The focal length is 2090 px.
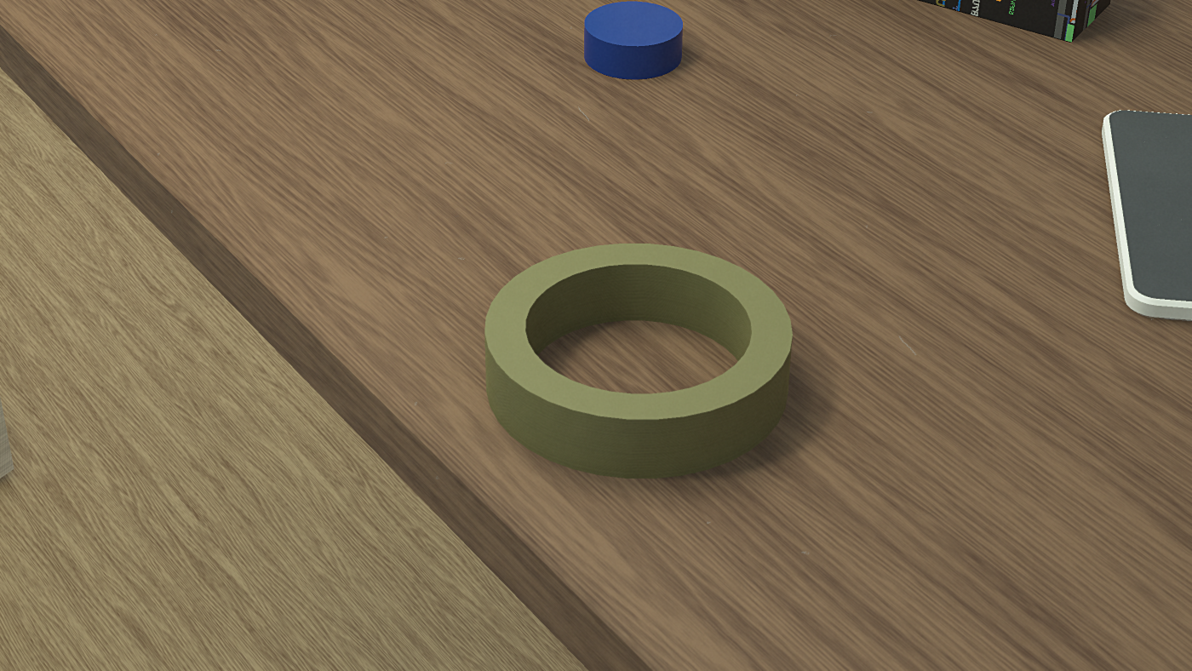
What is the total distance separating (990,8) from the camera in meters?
0.941

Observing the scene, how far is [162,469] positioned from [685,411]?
1.564 metres

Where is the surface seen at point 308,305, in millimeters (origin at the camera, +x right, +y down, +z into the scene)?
(-103, -11, 753)

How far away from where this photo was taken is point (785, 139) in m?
0.855

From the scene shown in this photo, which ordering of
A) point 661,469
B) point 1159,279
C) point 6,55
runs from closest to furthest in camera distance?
point 661,469 → point 1159,279 → point 6,55

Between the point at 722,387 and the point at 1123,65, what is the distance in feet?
1.084

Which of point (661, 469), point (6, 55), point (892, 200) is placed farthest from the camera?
point (6, 55)

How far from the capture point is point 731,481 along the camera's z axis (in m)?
0.674

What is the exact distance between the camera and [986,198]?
81.9 cm

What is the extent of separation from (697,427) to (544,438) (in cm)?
5.1

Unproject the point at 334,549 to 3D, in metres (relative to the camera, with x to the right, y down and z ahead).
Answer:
(-0.256, 0.210, 2.052)

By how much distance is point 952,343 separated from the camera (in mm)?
738

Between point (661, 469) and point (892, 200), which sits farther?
point (892, 200)

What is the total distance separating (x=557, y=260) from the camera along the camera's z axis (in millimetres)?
735

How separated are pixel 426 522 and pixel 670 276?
4.534ft

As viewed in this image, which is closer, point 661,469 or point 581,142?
point 661,469

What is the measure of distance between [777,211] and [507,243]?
4.18 inches

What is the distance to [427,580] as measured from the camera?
201.7cm

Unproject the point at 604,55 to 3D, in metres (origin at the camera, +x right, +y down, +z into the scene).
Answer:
(0.004, -0.119, 0.893)

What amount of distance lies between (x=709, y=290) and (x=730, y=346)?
0.021 metres

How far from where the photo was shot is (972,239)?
0.794 metres

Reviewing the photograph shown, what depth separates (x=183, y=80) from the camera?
0.890 metres
